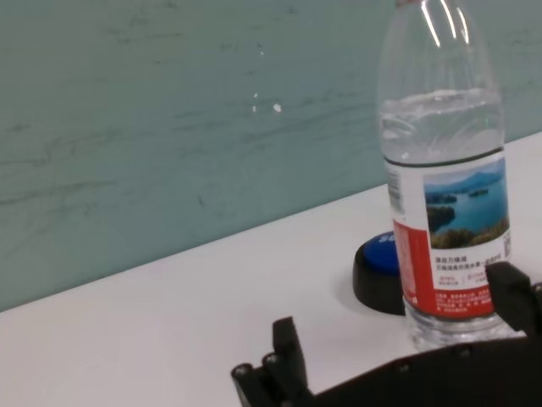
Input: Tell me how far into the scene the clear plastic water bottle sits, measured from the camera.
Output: 9.6 inches.
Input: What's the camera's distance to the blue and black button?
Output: 14.1 inches.
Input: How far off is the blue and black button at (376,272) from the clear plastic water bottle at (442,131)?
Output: 5.5 inches.
